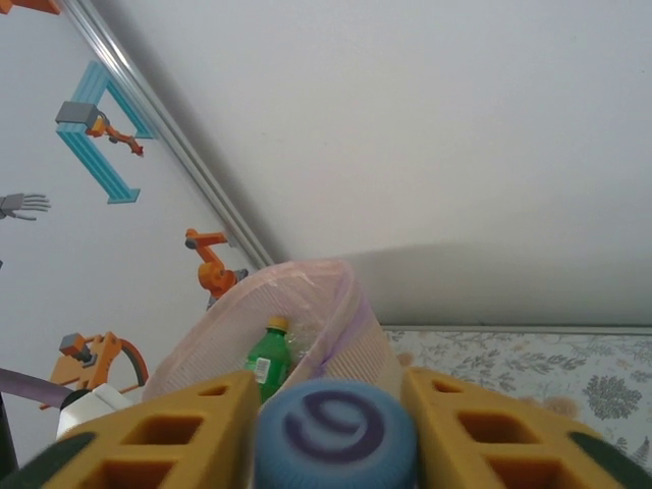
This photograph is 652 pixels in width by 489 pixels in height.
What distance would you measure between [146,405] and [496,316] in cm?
72.8

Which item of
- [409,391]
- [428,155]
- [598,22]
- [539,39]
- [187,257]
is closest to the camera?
[409,391]

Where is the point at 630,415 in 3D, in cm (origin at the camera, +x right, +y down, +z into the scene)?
(35.3, 20.0, 46.4)

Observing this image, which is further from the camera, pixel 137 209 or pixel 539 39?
pixel 137 209

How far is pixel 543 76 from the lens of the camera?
1.489 ft

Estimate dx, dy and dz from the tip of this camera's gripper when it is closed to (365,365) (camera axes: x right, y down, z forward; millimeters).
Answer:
(39, 92, 321)

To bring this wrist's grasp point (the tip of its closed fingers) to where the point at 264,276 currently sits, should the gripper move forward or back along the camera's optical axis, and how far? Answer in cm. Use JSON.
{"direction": "forward", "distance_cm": 48.0}

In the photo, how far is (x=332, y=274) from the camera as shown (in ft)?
1.610

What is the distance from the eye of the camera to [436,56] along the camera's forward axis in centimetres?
49.8

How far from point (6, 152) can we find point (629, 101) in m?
0.807

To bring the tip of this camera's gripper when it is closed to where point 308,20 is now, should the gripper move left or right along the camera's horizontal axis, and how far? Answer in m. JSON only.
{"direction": "left", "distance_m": 0.027}

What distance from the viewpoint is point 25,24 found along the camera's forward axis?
613 millimetres

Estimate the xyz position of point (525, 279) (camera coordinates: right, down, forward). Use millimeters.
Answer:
(315, 57, 636)

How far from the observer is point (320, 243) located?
0.835 metres

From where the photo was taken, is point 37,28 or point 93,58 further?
point 93,58

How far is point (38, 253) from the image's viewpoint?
593 mm

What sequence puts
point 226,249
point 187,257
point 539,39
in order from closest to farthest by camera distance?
1. point 539,39
2. point 187,257
3. point 226,249

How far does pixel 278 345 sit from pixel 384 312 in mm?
358

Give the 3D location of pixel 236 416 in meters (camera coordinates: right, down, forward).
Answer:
(-0.017, 0.032, 0.074)

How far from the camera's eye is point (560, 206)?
1.759ft

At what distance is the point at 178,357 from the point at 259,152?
1.347 ft

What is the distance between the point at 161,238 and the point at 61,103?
0.266 meters

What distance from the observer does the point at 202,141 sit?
79.9cm

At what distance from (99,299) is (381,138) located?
0.518 metres

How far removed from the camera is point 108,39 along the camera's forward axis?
26.54 inches

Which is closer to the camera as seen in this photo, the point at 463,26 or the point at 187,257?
the point at 463,26

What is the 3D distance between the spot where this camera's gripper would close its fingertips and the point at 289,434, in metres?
0.019
